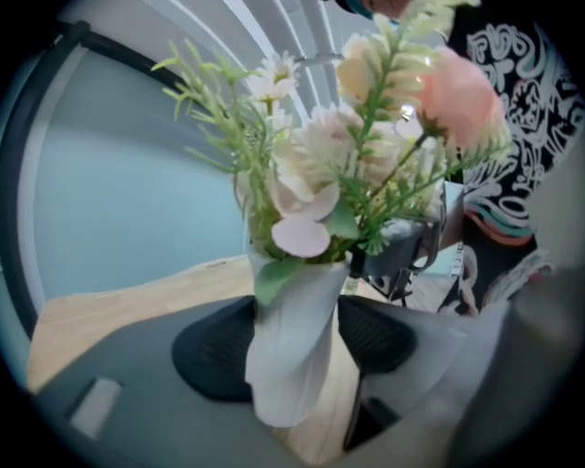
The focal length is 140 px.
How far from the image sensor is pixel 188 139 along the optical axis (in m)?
0.69

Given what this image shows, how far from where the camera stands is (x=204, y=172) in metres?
0.87

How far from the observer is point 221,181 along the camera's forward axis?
1.03m

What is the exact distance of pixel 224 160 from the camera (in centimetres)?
101.2

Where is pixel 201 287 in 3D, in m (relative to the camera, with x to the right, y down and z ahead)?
(-0.314, 0.184, 0.415)

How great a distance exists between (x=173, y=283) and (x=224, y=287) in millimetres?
201

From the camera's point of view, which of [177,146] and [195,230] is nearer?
[177,146]

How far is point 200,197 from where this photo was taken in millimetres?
879

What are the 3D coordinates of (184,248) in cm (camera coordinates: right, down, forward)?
(-73.4, 10.0, 81.0)

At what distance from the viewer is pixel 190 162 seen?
0.75 meters

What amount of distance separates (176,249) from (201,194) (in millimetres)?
413

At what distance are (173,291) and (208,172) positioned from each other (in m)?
0.88

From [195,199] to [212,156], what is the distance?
0.36 metres

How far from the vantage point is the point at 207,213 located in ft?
3.14

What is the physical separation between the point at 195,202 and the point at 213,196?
0.552 ft

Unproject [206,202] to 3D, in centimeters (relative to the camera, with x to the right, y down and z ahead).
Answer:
(-64.2, -23.6, 93.3)

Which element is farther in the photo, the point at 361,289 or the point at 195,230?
the point at 195,230

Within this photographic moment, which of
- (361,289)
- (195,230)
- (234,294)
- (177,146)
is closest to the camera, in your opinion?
(234,294)

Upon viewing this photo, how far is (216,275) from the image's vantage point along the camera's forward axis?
0.51 metres

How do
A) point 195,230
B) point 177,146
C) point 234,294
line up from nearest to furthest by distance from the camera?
1. point 234,294
2. point 177,146
3. point 195,230

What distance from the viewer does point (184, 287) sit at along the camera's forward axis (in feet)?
1.30

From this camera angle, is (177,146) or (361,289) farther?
(177,146)

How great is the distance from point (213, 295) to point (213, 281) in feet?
0.30
